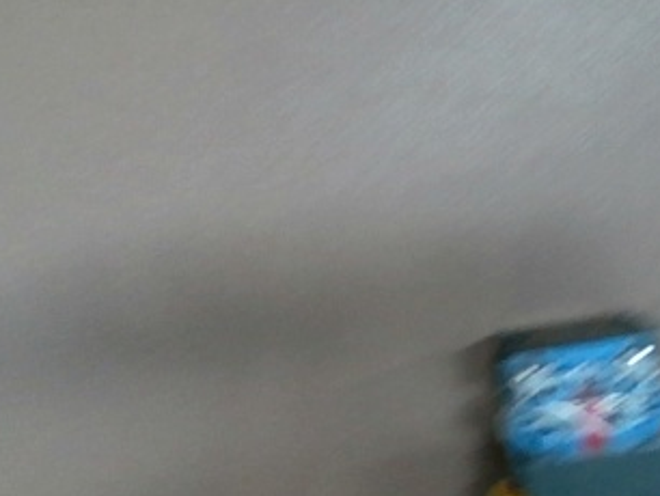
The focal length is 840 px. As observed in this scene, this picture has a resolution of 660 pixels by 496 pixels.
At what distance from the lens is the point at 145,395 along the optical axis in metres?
0.201

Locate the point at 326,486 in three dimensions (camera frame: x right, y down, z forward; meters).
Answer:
(-0.001, 0.058, 0.198)

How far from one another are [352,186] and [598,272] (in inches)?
2.33

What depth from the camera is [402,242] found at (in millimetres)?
191

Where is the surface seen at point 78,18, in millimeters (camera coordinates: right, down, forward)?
(-56, -51, 196)

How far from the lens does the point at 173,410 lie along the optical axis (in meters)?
0.201

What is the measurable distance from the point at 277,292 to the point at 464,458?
0.195 ft

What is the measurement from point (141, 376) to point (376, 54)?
0.304ft

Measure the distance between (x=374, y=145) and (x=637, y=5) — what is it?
2.53 inches

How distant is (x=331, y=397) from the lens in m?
0.196

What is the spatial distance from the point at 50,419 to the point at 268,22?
0.107 m

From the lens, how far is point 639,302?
187 millimetres

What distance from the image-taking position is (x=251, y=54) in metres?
0.192

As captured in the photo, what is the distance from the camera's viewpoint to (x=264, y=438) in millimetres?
199

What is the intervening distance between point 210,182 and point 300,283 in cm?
3.1

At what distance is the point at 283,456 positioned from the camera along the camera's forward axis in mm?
199

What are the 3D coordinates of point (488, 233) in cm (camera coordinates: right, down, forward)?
(3.6, -0.3, 18.9)

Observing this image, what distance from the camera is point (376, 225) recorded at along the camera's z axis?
192mm
